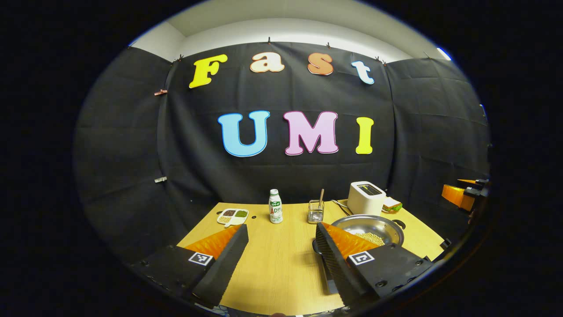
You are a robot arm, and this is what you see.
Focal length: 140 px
- distant one of the pot at x=369, y=229, the spot at x=367, y=191: spot at x=367, y=191
- distance the spot at x=367, y=191 to the pot at x=369, y=229 (millimeters): 230
- the spot at x=315, y=150 depth (from camera) (millimeters): 892
- range the spot at x=183, y=111 to the spot at x=235, y=79 (millimeters): 439
- distance from camera to the spot at x=183, y=111 (millimeters): 759
